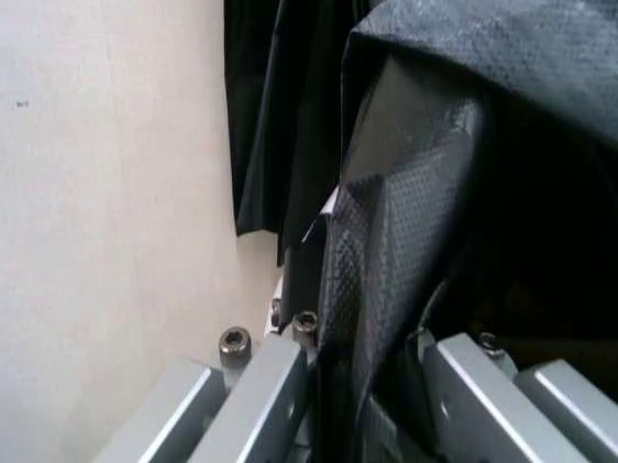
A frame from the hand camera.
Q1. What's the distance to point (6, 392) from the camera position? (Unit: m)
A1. It's roughly 0.323 m from the lens.

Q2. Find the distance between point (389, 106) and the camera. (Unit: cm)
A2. Maybe 8.9 cm.

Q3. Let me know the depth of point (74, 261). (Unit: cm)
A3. 30.6 cm or so.

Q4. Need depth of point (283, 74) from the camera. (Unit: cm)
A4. It's roughly 26.4 cm from the lens.

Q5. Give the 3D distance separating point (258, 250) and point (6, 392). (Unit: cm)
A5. Just about 25.3 cm.

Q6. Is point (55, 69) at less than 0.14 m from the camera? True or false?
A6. false

